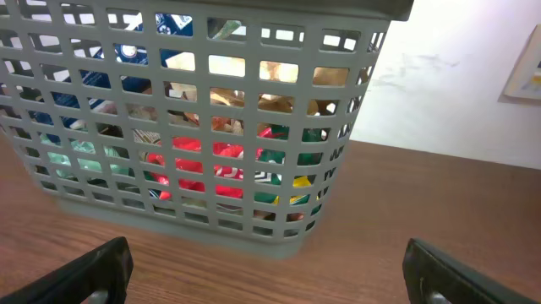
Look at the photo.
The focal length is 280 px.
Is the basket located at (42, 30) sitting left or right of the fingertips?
left
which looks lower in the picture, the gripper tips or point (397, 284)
point (397, 284)
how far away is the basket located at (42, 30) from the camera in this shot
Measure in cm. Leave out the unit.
19.0
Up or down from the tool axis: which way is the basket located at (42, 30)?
up
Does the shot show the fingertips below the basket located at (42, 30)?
yes
